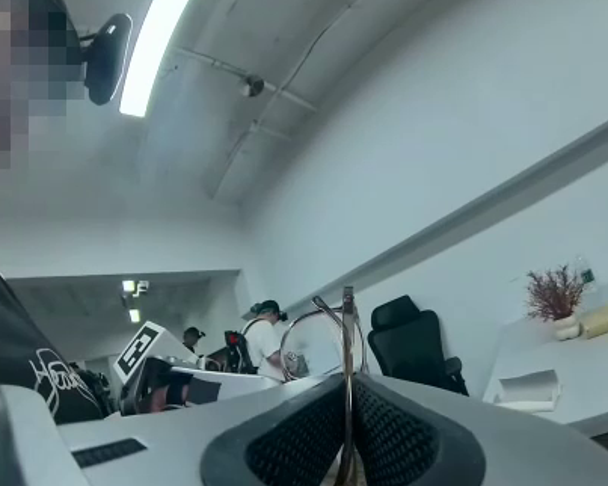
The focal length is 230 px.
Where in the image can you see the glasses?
(347, 337)

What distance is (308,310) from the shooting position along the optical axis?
229.2 centimetres

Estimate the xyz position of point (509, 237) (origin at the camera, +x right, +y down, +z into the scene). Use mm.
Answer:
(1152, -57, 978)

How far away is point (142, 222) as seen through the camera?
2.379 metres

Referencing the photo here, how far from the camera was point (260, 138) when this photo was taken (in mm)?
2450

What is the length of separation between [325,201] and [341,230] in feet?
1.070

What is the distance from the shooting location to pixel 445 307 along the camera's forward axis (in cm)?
124.8

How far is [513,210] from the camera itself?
38.00 inches

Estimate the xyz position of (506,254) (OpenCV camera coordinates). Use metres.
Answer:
(1.139, 0.042, 0.985)

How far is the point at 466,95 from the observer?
106.1 cm

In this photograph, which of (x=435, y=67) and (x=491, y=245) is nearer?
(x=491, y=245)

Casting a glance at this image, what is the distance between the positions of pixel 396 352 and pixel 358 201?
113.9 centimetres

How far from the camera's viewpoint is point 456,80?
3.637 feet

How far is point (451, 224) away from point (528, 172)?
0.557 metres

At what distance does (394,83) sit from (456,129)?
66.9cm

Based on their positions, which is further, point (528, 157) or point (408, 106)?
point (408, 106)

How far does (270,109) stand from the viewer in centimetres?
213.6

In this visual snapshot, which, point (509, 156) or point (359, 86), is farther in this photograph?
point (359, 86)
